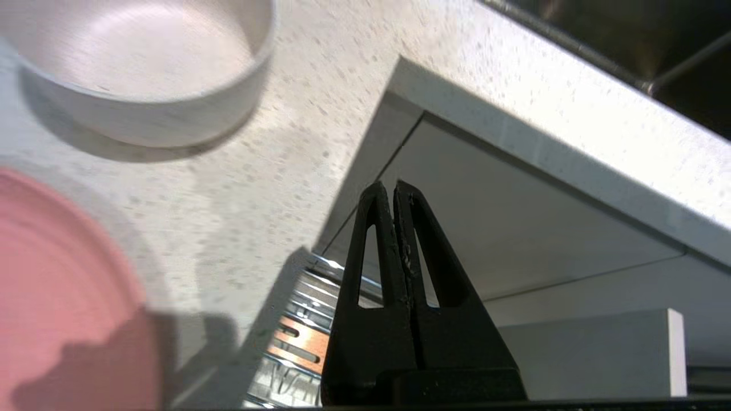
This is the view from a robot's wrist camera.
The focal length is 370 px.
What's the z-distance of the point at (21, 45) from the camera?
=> Looks like 20.0 centimeters.
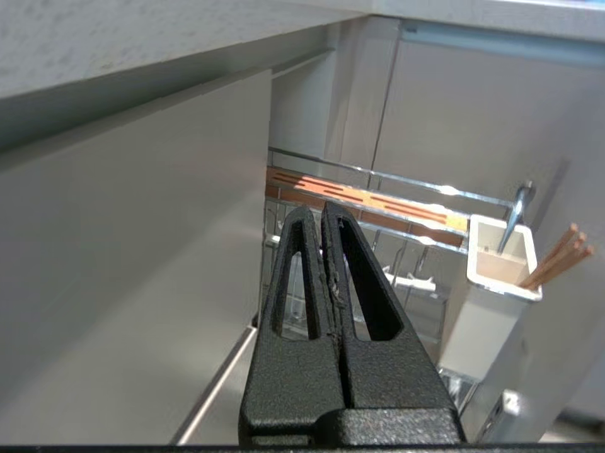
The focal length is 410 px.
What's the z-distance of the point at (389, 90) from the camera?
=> Looks like 71.6 centimeters.
